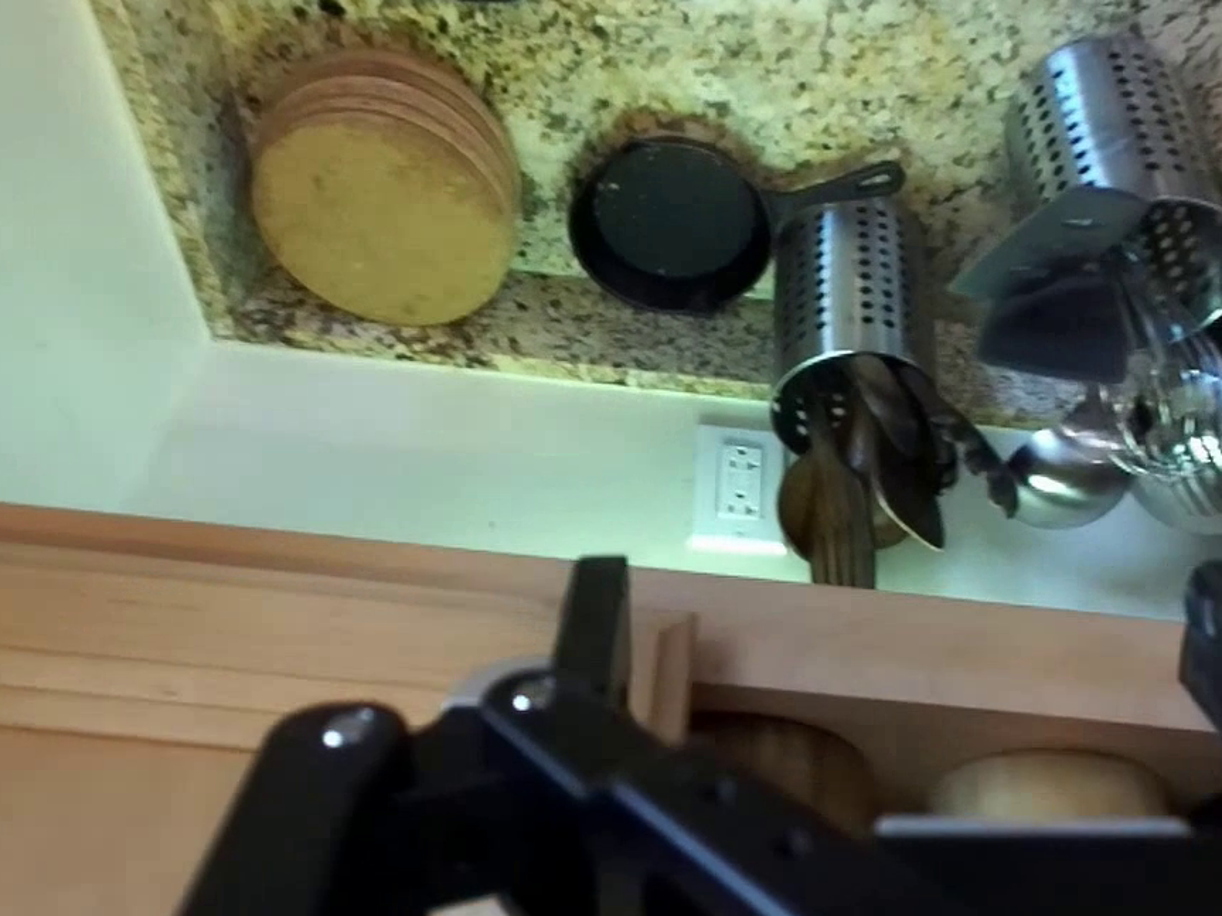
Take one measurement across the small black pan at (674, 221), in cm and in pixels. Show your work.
Physical size ≈ 11.5 cm
Opposite edges: (724, 305), (739, 167)
Apparent size = sqrt((739 - 724)^2 + (305 - 167)^2) = 139 px
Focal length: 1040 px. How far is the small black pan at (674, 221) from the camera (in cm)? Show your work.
Depth = focal length * physical size / apparent size = 1040 * 11.5 / 139 = 86.0 cm
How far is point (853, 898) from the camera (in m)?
0.077
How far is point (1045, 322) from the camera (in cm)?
55.8
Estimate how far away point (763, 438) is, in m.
0.806
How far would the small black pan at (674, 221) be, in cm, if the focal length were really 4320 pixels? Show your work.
Depth = focal length * physical size / apparent size = 4320 * 11.5 / 139 = 357.4 cm
